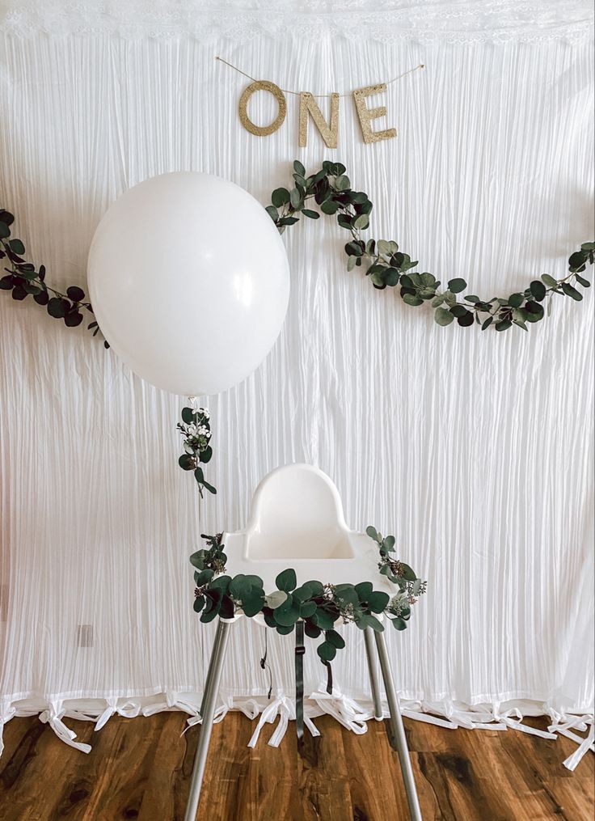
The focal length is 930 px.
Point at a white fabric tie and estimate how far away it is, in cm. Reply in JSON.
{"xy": [61, 726], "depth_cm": 330.7}
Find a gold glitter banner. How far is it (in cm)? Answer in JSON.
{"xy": [315, 109], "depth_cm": 319.8}
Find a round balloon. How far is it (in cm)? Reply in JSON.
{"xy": [187, 281], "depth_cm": 257.9}
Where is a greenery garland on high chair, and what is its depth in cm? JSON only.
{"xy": [305, 597], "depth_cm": 259.4}
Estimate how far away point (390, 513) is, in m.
3.386
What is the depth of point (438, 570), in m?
3.406
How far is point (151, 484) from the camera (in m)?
3.365
